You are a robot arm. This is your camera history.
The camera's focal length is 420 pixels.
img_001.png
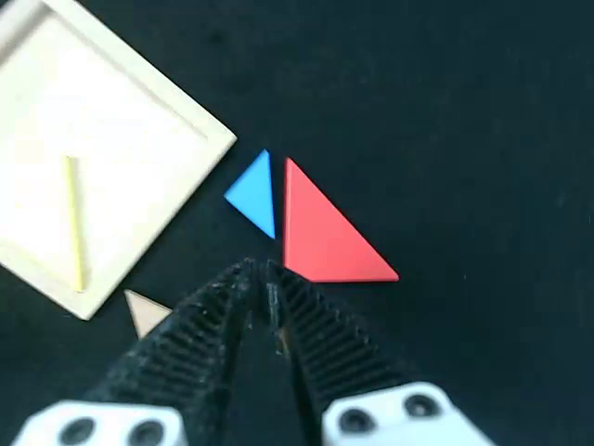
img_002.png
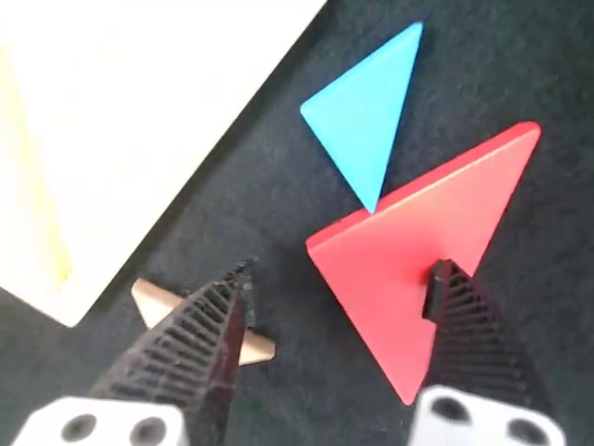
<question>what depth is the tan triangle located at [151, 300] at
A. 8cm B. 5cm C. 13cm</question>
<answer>C. 13cm</answer>
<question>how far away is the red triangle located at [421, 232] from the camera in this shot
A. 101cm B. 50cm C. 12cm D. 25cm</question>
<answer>C. 12cm</answer>
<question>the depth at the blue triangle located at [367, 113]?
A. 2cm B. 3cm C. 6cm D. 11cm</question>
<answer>D. 11cm</answer>
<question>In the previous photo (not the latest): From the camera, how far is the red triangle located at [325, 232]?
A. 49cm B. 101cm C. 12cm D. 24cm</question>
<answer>D. 24cm</answer>
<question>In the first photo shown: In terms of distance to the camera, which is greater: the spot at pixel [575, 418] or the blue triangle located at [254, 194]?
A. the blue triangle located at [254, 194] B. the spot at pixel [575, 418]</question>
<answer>B. the spot at pixel [575, 418]</answer>
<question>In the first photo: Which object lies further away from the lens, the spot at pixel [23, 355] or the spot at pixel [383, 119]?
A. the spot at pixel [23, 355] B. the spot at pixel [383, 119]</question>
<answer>B. the spot at pixel [383, 119]</answer>
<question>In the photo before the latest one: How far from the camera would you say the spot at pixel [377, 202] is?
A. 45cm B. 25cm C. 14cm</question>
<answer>B. 25cm</answer>
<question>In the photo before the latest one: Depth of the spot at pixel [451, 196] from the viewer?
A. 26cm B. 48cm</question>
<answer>A. 26cm</answer>
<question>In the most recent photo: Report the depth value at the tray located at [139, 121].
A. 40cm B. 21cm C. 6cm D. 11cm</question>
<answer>D. 11cm</answer>
